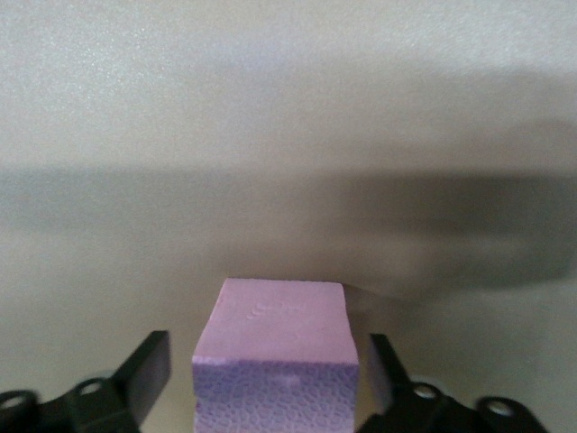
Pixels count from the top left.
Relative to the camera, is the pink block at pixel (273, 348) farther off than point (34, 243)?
no

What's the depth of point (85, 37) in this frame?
5.9 inches

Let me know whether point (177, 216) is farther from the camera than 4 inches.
yes

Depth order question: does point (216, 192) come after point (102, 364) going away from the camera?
no

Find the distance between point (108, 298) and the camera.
7.1 inches

